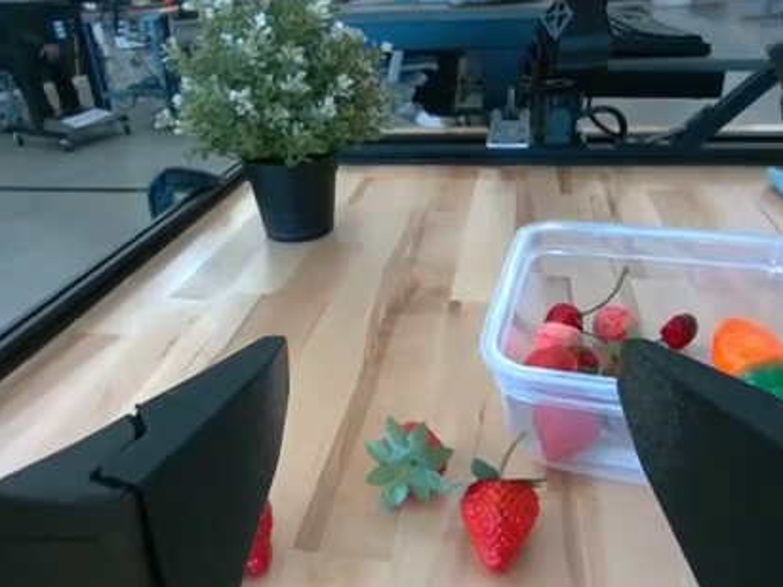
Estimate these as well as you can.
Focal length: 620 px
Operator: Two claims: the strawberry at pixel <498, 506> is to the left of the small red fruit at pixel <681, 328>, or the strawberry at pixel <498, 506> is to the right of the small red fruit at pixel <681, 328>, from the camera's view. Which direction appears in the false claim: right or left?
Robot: right
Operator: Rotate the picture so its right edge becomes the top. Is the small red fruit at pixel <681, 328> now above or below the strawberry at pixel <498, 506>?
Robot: above
